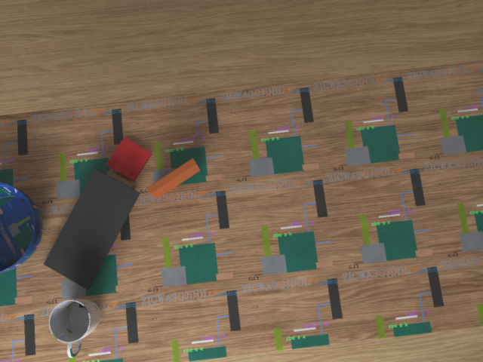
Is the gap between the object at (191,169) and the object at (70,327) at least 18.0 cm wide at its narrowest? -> Yes
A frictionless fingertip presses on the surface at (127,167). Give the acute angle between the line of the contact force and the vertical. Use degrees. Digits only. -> 0
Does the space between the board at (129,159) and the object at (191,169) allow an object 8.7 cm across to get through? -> No
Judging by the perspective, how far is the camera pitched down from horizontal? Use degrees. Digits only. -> 80
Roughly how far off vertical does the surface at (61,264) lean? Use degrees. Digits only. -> 81
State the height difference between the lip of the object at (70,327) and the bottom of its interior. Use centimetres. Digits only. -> 9.5
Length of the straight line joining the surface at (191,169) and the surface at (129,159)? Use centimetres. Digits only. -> 17.1
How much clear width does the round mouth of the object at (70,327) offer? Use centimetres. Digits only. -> 8.3
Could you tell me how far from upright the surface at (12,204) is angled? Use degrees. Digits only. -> 90
